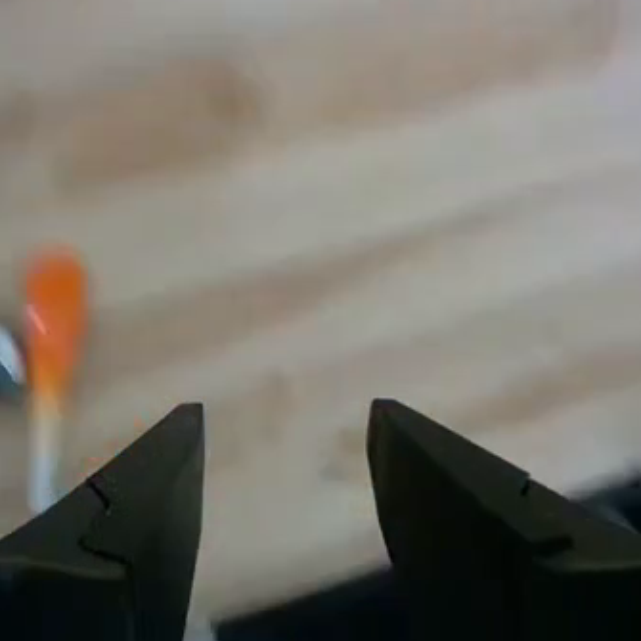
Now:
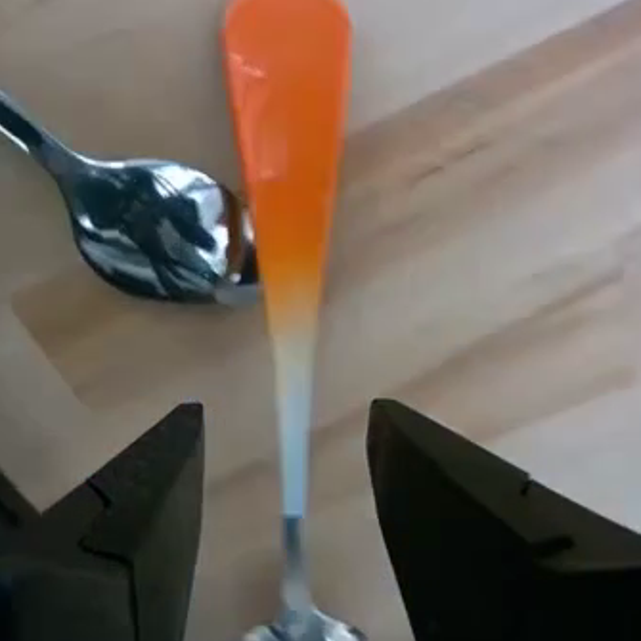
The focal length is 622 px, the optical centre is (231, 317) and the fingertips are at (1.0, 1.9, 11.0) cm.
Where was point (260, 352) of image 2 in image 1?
[28, 423]
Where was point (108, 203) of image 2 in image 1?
out of view
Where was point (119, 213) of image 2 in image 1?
out of view
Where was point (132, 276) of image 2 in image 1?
out of view
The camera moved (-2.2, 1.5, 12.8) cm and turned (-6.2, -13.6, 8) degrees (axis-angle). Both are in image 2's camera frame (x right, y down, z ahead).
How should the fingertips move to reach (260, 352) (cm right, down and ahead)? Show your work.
Match in image 1: (28, 423)
Lens distortion: small
With the camera's turn undone = (28, 423) rotated by (6.2, 13.6, -8) degrees = (195, 367)
Parallax in x = 195 - 260 = -65 px
Pixels from centre = 195 - 231 = -36 px
Depth = (focal length * move right - pixels from centre * move ahead) / parallax = (622 * (-2.2) - (-36) * 12.8) / (-65) = (-1368.4 - (-460.8)) / (-65) = -907.6 / (-65) = 14.0 cm
Right of the camera = (x - centre x) * depth / focal length = (260 - 231) * 14.0 / 622 = 0.7 cm
Down from the camera = (y - centre y) * depth / focal length = (352 - 317) * 14.0 / 622 = 0.8 cm
Offset = (right, down, depth) - fingertips = (0.7, 0.8, 14.0) - (1.0, 1.9, 11.0) = (-0.3, -1.1, 3.0) cm
Between the fingers? no
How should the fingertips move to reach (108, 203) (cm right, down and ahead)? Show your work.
Match in image 1: out of view, so can't triangulate
Depth ~ 10.9 cm
Right of the camera = (x - centre x) * depth / focal length = (108 - 231) * 10.9 / 622 = -2.2 cm
Down from the camera = (y - centre y) * depth / focal length = (203 - 317) * 10.9 / 622 = -2.0 cm
Offset = (right, down, depth) - fingertips = (-2.2, -2.0, 10.9) - (1.0, 1.9, 11.0) = (-3.2, -3.9, -0.1) cm
Between the fingers? no
